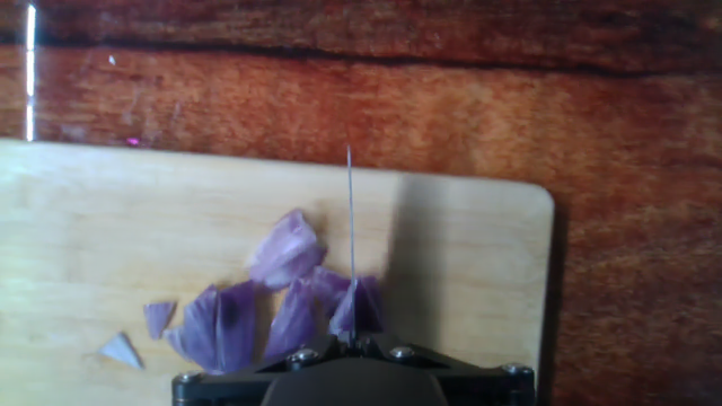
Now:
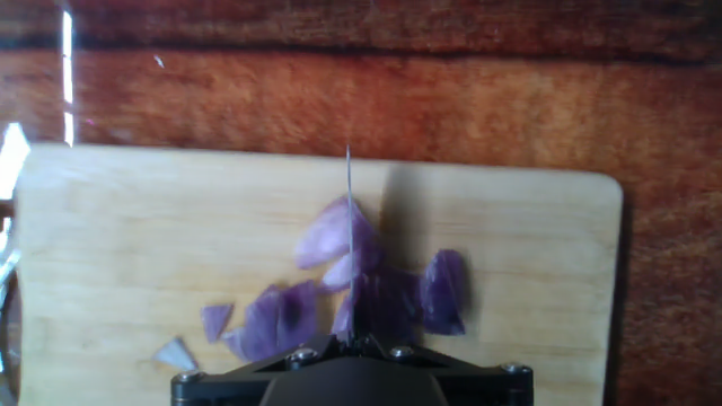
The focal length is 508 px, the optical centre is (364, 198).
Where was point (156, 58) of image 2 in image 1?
[107, 55]
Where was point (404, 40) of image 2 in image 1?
[348, 43]
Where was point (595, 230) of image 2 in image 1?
[528, 239]
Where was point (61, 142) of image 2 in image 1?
[18, 138]
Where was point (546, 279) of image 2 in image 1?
[479, 285]
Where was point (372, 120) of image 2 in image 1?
[318, 125]
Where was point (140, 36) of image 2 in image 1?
[93, 37]
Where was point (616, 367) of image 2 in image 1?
[549, 373]
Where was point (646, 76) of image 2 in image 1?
[586, 90]
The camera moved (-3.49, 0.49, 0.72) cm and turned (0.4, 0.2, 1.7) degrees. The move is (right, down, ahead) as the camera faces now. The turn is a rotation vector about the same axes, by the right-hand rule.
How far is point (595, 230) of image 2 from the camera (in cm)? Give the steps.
Match in image 1: (528, 239)
Lens distortion: small
Without the rotation = (528, 239) rotated by (-0.4, -0.2, -1.7) degrees = (527, 238)
Parallax in x = 527 - 595 = -68 px
Pixels from centre = 527 - 364 = 163 px
Depth = (focal length * move right - pixels from centre * move ahead) / parallax = (508 * (-3.49) - 163 * 0.72) / (-68) = (-1772.92 - 117.36) / (-68) = -1890.28 / (-68) = 27.8 cm
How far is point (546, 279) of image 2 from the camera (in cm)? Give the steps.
Match in image 1: (479, 285)
Lens distortion: small
Without the rotation = (479, 285) rotated by (-0.4, -0.2, -1.7) degrees = (480, 285)
Parallax in x = 480 - 546 = -66 px
Pixels from centre = 480 - 364 = 116 px
Depth = (focal length * move right - pixels from centre * move ahead) / parallax = (508 * (-3.49) - 116 * 0.72) / (-66) = (-1772.92 - 83.52) / (-66) = -1856.44 / (-66) = 28.1 cm
